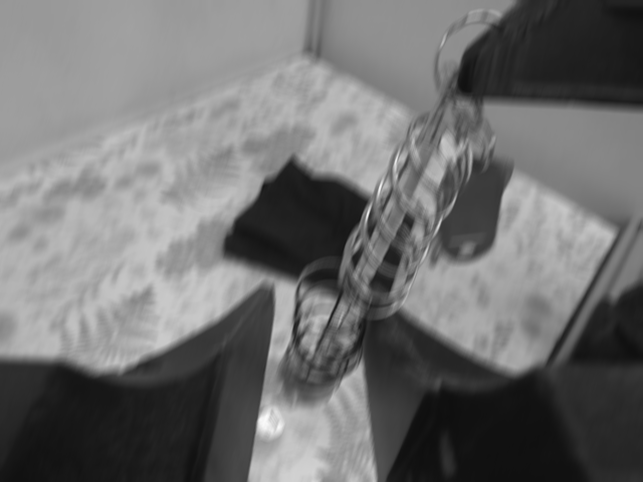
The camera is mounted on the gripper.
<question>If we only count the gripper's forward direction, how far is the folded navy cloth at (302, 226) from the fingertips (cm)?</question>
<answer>26.9 centimeters</answer>
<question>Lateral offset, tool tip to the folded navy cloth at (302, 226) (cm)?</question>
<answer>left: 2.3 centimeters</answer>
